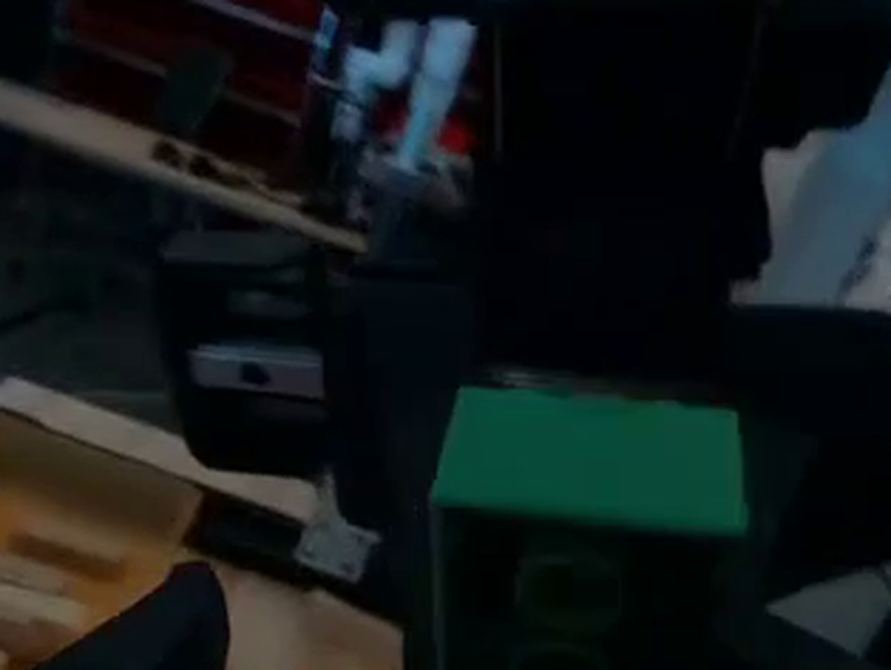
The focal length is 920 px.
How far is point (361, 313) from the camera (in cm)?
15.9
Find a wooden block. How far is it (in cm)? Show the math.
Position in the image: (41, 532)
Edge pixels: (22, 531), (126, 558)
Apparent size = √((126 - 22)² + (558 - 531)²) = 107 px
Real size ≈ 7.2 cm
Distance from the camera = focal length · real size / apparent size = 920 · 7.2 / 107 = 61.9 cm
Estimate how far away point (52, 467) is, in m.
0.667
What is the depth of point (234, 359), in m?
0.195
